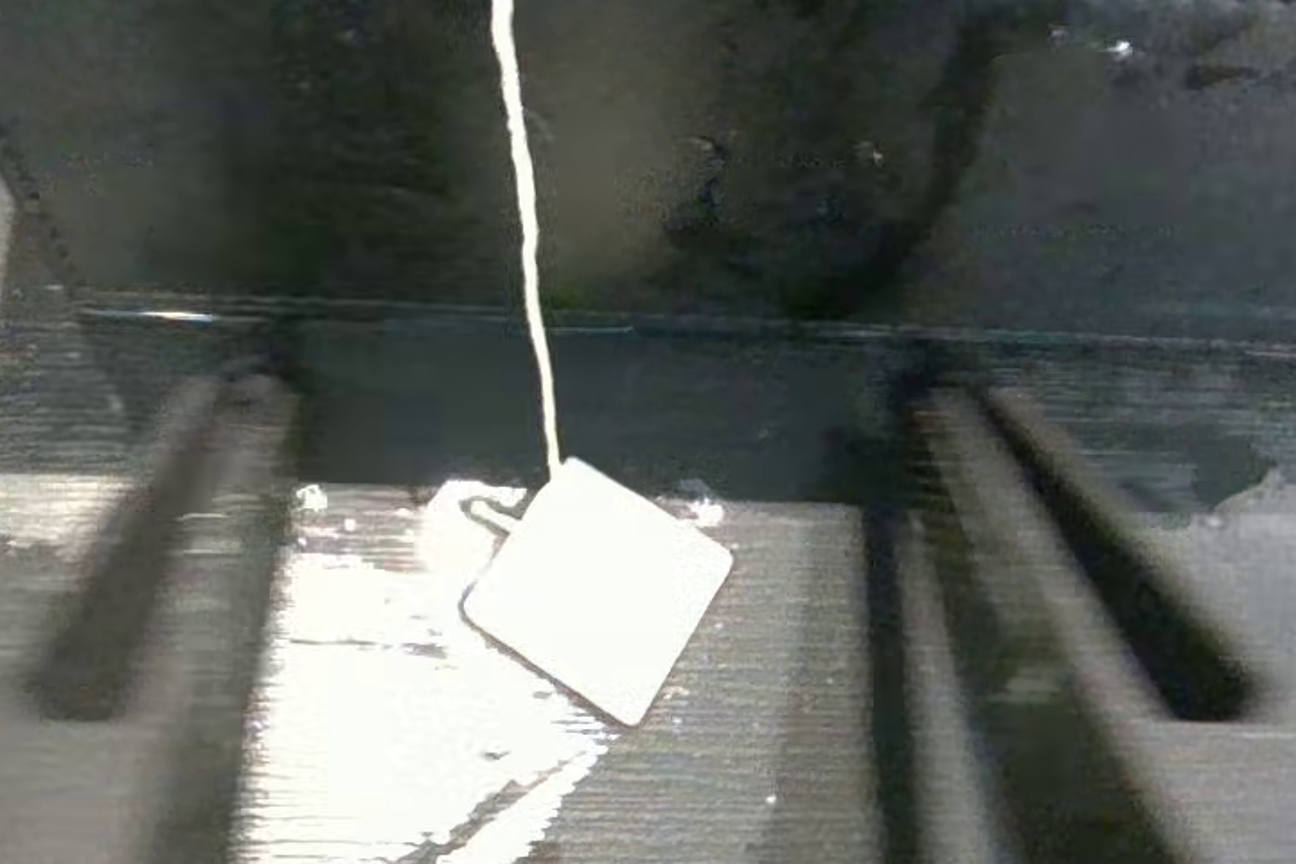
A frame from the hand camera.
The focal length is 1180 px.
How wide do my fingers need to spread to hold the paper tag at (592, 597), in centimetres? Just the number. 2.1
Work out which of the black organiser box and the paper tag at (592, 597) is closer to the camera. black organiser box
